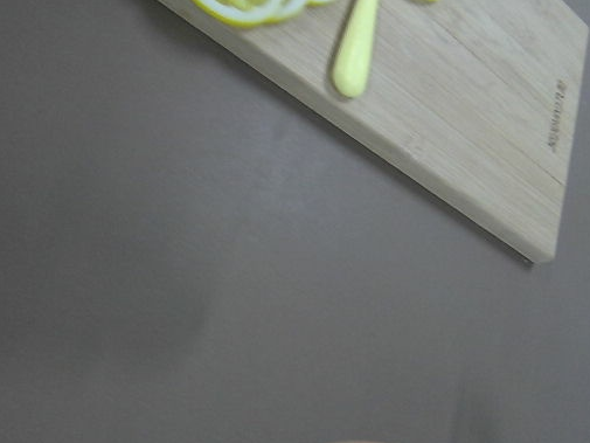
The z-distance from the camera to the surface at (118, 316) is 24.3 cm.
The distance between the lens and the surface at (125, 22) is 27.8 cm.
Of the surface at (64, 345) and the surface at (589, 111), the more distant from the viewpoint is the surface at (589, 111).
